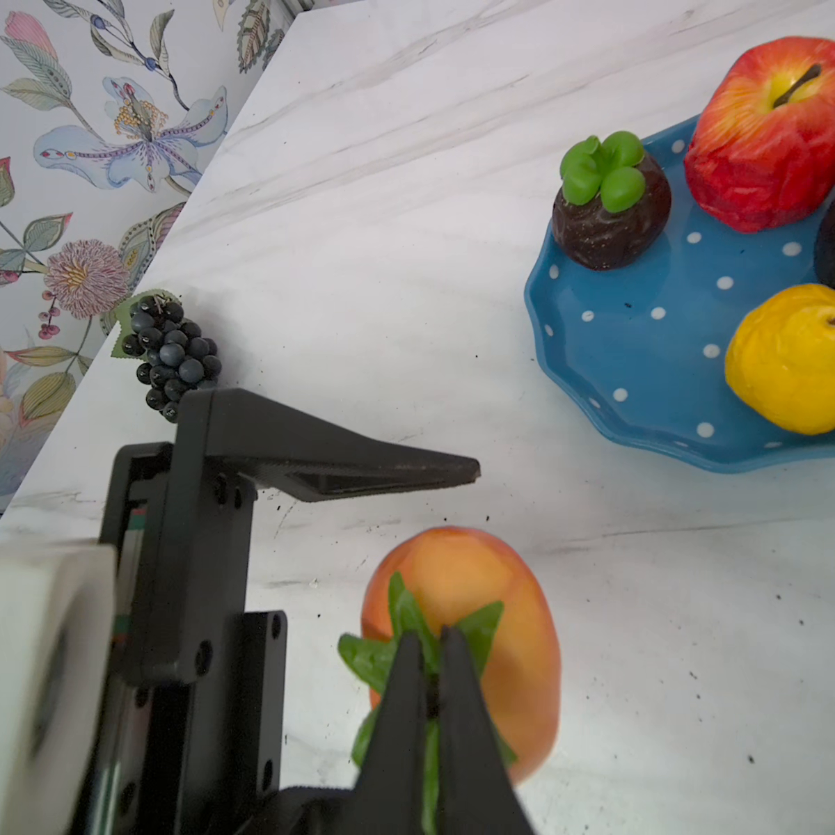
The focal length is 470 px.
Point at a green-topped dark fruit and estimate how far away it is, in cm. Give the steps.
Pixel: (614, 198)
Edge pixels: (567, 152), (645, 251)
Apparent size = sqrt((645 - 567)^2 + (251 - 152)^2) = 126 px
Physical size: about 6.4 cm
Depth = focal length * physical size / apparent size = 470 * 6.4 / 126 = 23.9 cm
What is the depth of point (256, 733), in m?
0.127
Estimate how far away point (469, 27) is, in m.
0.443
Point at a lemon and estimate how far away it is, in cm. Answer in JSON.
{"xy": [814, 355], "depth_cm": 17.7}
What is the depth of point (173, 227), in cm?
56.0
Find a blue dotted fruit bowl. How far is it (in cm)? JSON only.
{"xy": [633, 328], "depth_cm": 26.4}
